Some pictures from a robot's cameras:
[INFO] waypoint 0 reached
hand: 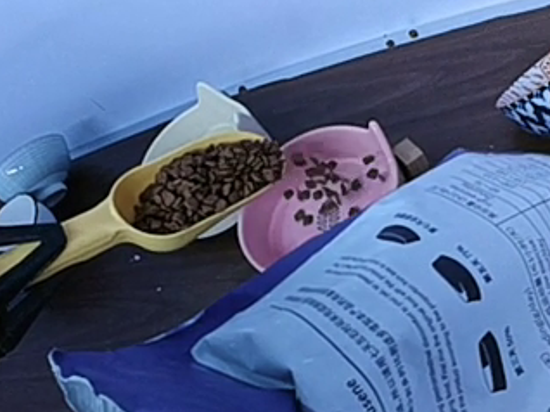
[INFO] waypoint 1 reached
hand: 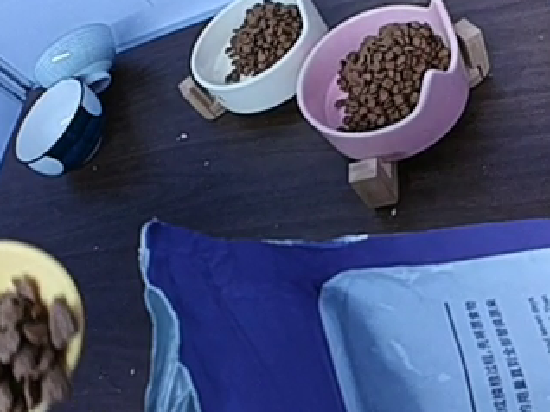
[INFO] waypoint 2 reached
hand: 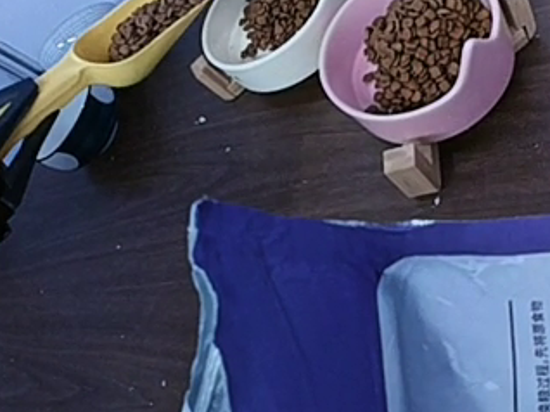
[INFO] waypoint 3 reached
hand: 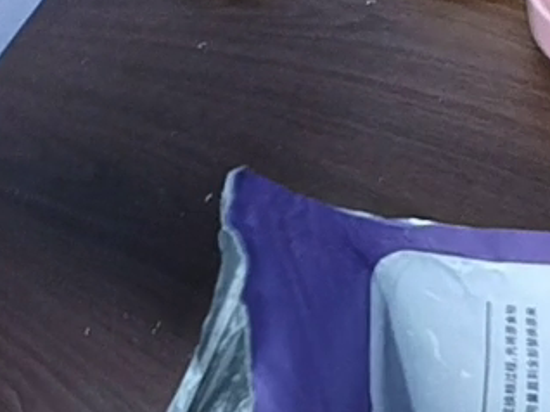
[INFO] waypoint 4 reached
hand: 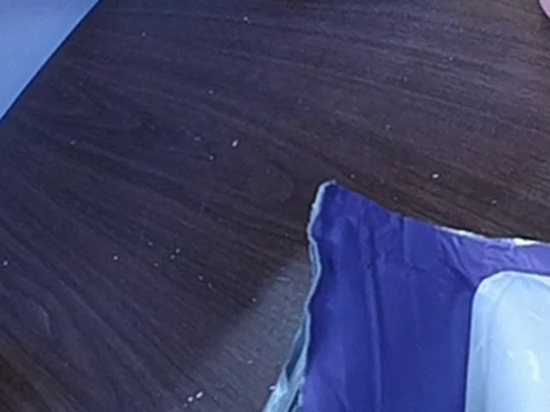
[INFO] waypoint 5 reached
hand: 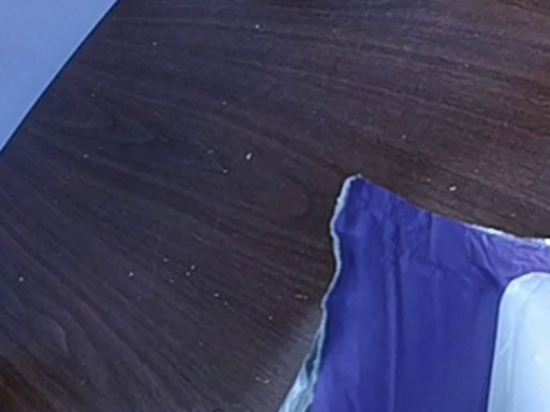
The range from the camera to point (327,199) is 39 cm.
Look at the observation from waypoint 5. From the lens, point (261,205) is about 41 cm away.
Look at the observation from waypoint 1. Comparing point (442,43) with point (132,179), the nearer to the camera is point (442,43).
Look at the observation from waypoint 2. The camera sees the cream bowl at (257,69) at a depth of 44 cm.
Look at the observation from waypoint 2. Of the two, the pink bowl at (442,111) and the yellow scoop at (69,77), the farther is the yellow scoop.
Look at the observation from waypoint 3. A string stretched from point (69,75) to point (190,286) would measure 28 cm.
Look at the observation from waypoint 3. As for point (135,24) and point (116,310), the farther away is point (135,24).
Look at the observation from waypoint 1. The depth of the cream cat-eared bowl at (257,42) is 53 cm.
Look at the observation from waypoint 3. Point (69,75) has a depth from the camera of 53 cm.
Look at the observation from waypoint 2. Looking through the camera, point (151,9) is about 42 cm away.
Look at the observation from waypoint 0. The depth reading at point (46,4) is 57 cm.
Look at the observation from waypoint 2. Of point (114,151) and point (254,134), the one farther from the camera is point (114,151).
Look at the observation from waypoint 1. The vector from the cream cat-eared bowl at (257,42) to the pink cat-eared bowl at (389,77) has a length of 16 cm.
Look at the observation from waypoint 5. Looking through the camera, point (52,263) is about 49 cm away.
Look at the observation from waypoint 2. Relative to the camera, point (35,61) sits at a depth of 83 cm.
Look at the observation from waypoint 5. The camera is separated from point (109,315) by 43 cm.
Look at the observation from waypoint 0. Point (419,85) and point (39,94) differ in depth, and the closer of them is point (419,85).
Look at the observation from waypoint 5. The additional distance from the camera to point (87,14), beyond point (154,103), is 18 cm.
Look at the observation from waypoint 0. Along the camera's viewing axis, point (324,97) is 55 cm out.
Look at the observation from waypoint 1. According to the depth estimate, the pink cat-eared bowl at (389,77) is 42 cm from the camera.
